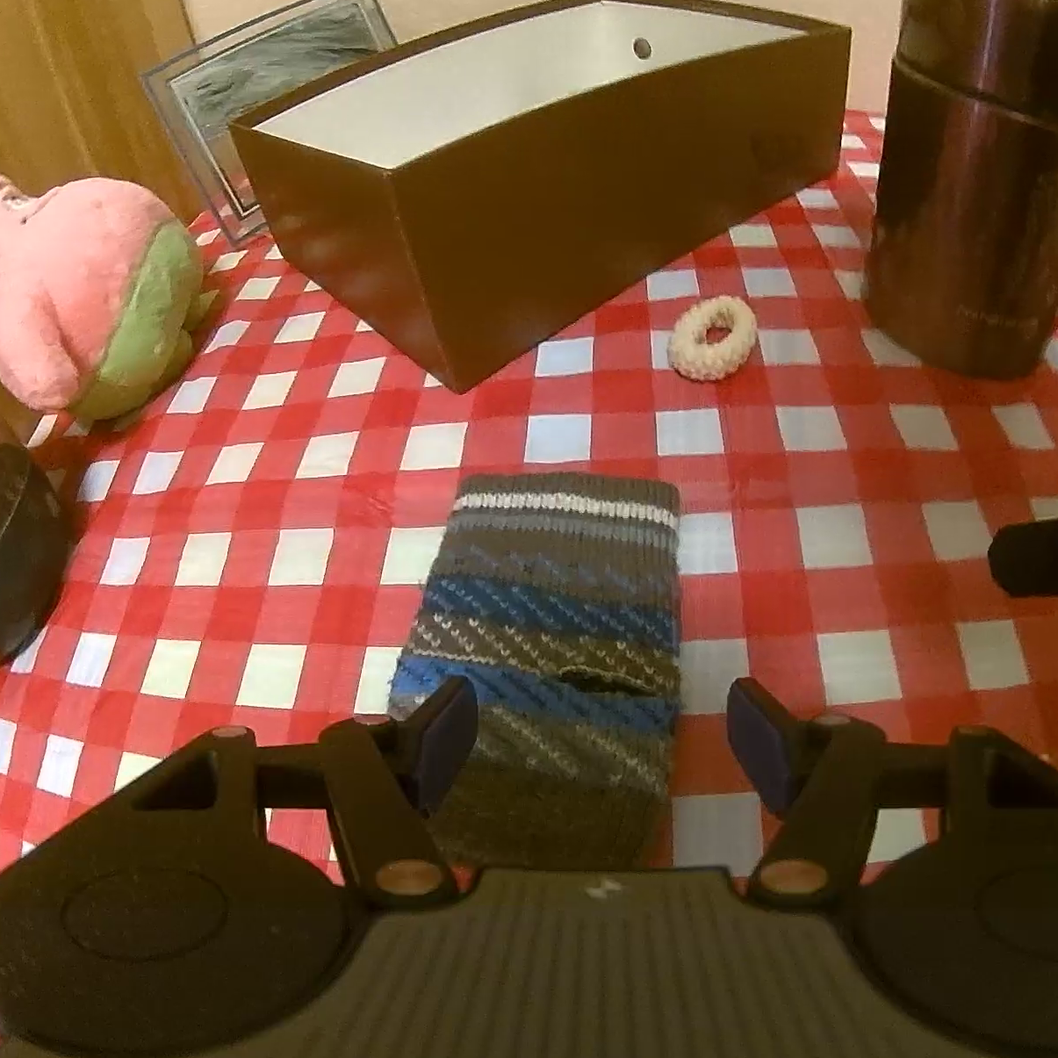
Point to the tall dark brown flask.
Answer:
x=993, y=173
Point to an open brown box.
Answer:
x=479, y=239
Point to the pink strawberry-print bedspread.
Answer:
I can't tell, because I don't see any pink strawberry-print bedspread.
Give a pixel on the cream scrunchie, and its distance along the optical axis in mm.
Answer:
x=714, y=326, 306 millimeters
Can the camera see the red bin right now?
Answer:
No.
